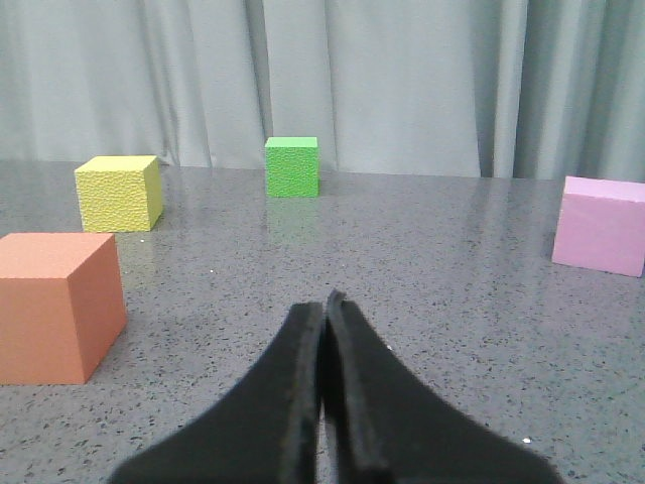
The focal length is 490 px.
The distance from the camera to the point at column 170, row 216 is 0.52 metres.
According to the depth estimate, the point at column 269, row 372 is 0.08 metres from the camera.
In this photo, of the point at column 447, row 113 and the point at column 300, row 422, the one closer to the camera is the point at column 300, row 422.
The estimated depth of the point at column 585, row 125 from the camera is 0.68 metres.
